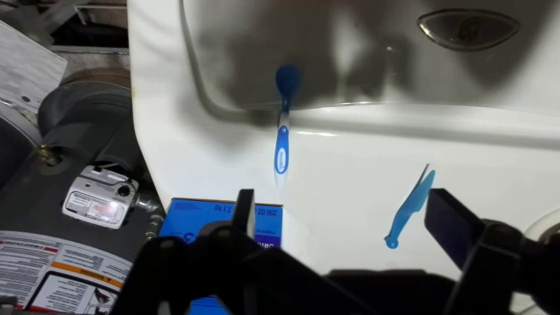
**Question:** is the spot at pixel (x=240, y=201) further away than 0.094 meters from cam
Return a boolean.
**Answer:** True

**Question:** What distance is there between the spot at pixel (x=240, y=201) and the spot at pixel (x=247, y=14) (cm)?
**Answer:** My estimate is 25.0 centimeters.

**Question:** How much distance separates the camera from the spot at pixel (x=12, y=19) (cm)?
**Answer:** Roughly 90.1 centimeters.

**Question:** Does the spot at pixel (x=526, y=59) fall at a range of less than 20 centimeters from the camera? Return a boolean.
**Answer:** False

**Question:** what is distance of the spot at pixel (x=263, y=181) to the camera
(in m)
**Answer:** I'd estimate 0.402 meters.

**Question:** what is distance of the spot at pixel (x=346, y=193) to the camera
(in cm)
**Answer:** Around 41.0 centimeters.

